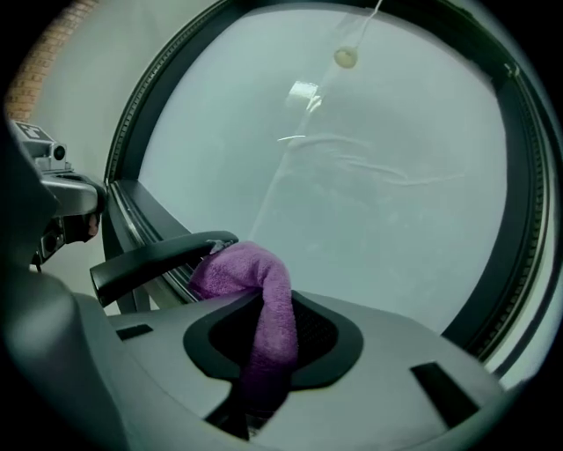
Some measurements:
- the cloth at x=256, y=274 vs the spot at x=375, y=277 nearer: cloth at x=256, y=274
- the spot at x=378, y=194 vs the spot at x=270, y=174 nearer: spot at x=378, y=194
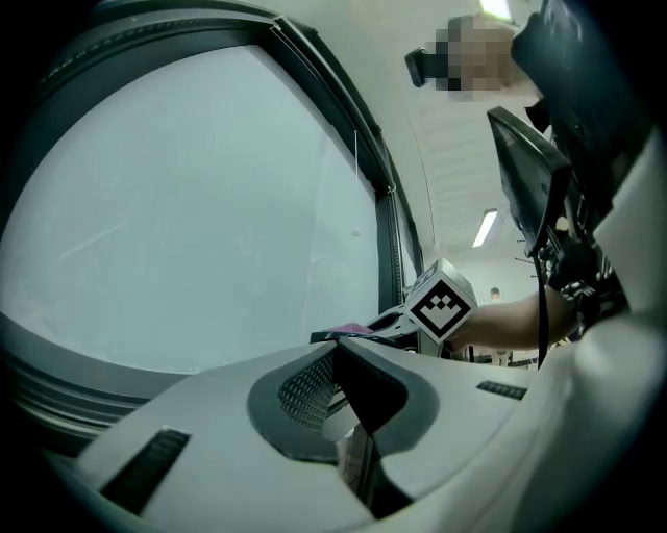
- the spot at x=440, y=335 vs the spot at x=395, y=376 nearer: spot at x=395, y=376
- the spot at x=318, y=348 vs the spot at x=463, y=299 nearer: spot at x=318, y=348
